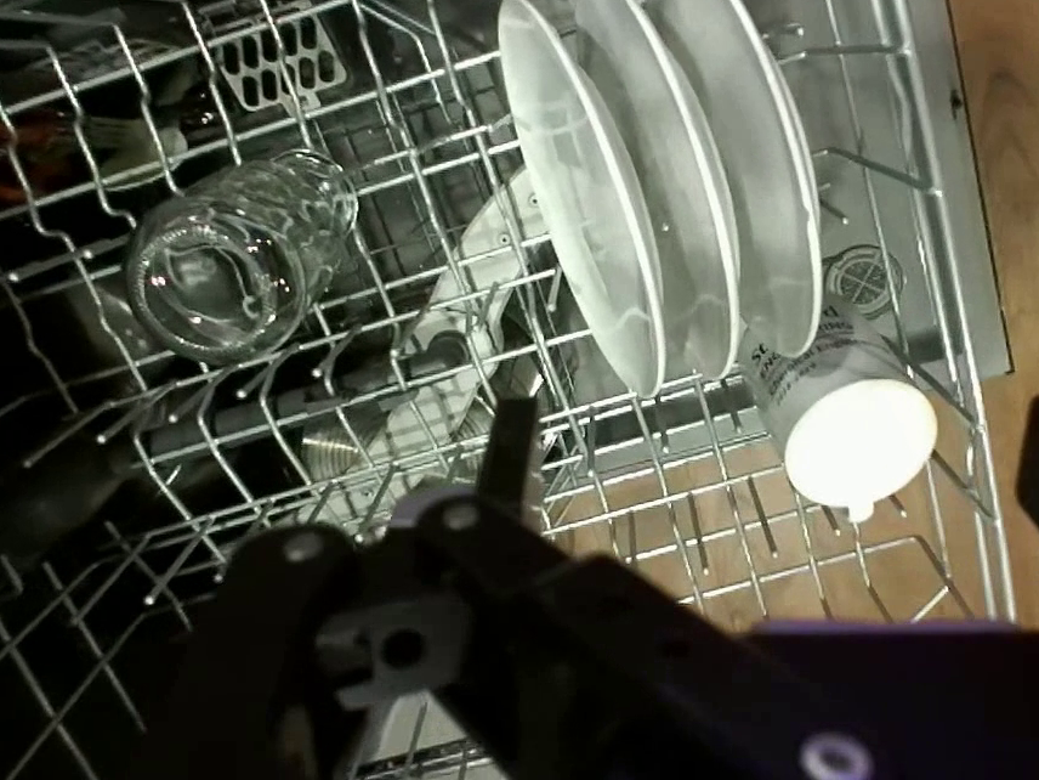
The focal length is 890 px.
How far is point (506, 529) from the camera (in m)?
0.113
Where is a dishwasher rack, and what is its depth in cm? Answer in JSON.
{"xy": [46, 22], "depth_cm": 44.8}
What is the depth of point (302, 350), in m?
0.557
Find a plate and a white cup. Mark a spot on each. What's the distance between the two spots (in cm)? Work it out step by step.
Plate: at (640, 79), depth ≈ 37.3 cm
White cup: at (850, 419), depth ≈ 44.8 cm
Offset across the image ≈ 18.4 cm
Depth offset = 44.8 − 37.3 = 7.5 cm
Straight-line distance = √(offset across the image² + depth offset²) = √(18.4² + 7.5²) = 19.9 cm
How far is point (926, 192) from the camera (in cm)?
38.9
